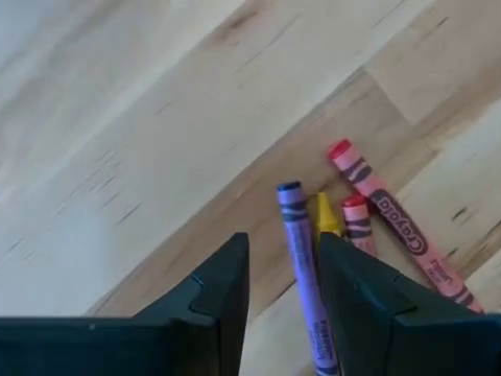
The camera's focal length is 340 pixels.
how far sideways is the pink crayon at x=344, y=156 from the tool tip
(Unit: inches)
right 0.8 in
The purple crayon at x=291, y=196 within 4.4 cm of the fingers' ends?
yep
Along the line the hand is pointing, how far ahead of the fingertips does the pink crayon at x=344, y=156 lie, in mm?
18 mm
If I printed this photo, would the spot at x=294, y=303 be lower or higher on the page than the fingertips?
lower
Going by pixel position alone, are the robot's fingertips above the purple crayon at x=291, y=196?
nope
